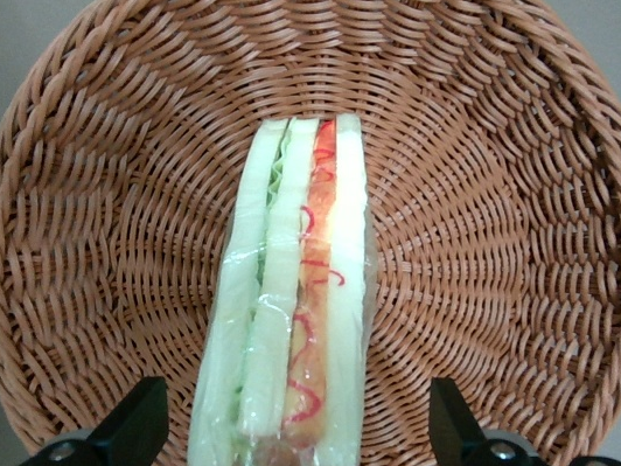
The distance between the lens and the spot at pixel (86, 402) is 0.22 metres.
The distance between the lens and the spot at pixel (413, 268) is 0.23 metres.
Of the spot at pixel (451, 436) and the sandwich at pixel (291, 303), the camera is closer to the spot at pixel (451, 436).
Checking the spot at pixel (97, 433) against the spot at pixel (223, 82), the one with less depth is the spot at pixel (97, 433).
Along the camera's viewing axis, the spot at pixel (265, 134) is 0.20 metres out.
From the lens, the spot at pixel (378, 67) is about 0.22 metres away.
